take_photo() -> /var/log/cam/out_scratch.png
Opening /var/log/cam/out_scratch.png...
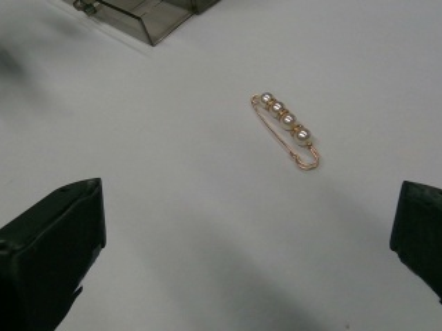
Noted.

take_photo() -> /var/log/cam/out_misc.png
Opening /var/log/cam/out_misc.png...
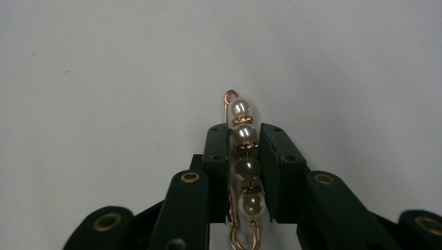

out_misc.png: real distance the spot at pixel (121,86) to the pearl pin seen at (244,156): 8 cm.
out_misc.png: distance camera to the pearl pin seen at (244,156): 9 cm.
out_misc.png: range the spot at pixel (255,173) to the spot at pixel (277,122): 4 cm.
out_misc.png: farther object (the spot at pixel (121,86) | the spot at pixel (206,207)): The spot at pixel (121,86).
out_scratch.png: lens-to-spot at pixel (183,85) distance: 26 cm.
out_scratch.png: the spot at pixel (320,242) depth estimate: 16 cm.
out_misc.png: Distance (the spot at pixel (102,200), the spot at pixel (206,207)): 8 cm.
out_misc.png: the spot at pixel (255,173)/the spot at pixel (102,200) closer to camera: The spot at pixel (255,173).
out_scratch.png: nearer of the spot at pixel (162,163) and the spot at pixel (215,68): The spot at pixel (162,163).
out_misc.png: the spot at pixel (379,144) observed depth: 11 cm.
